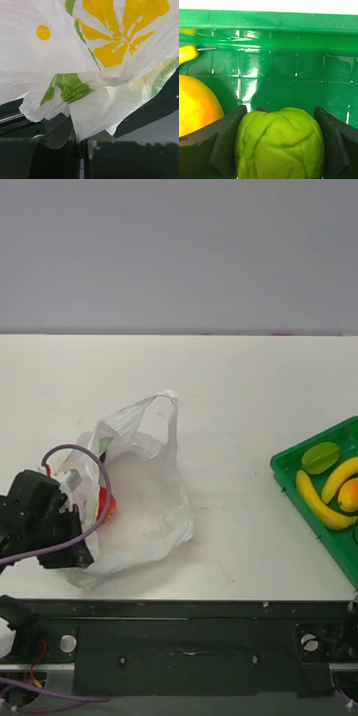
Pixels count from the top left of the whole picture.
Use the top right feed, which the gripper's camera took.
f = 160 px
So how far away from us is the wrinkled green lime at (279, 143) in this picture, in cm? That's 8.7 centimetres.
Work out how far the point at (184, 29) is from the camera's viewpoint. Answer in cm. The depth is 10.6 centimetres.
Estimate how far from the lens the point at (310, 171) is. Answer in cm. Roughly 8.8 centimetres.
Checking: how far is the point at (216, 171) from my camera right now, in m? Estimated at 0.078 metres.
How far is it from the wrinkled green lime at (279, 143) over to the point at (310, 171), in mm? Looks like 24 millimetres.
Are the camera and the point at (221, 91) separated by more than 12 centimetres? yes
